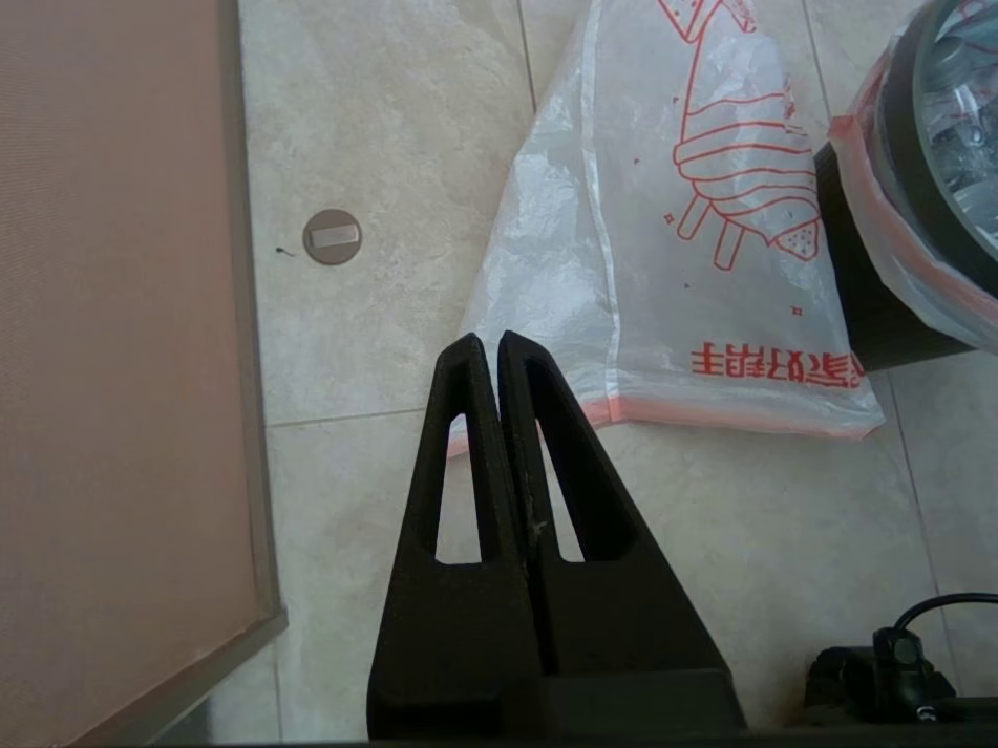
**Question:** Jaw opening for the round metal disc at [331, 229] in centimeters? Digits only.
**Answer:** 6.0

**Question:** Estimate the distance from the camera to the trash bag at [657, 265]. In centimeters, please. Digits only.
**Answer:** 57.5

